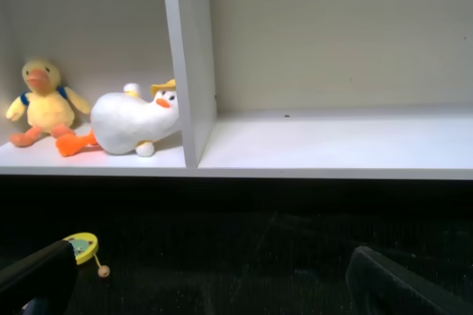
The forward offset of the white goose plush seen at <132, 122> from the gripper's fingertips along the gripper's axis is 23.9 cm.
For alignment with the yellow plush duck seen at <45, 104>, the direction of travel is left.
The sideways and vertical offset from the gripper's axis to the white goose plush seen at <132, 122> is 9.7 cm to the left and 4.6 cm down.
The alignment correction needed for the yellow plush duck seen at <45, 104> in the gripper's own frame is 25.0 cm to the left and 5.2 cm down.
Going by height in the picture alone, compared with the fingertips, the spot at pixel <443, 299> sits lower.
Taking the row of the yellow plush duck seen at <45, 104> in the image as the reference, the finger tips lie below it.
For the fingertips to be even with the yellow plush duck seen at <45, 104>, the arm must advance 32.7 cm.
